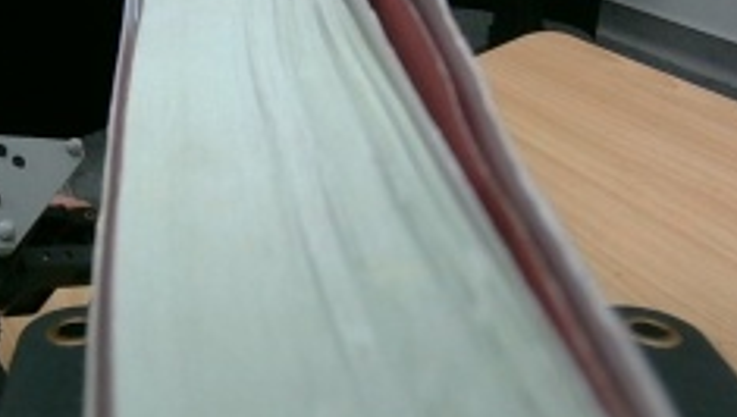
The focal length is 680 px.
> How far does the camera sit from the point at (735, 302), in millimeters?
Depth: 364 mm.
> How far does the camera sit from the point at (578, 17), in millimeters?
Depth: 1549 mm.
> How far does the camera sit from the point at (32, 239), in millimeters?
Depth: 266 mm.
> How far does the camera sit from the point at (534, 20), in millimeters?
Depth: 1574 mm.
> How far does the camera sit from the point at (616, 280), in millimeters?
Depth: 377 mm.
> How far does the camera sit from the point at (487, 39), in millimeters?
Depth: 1665 mm.
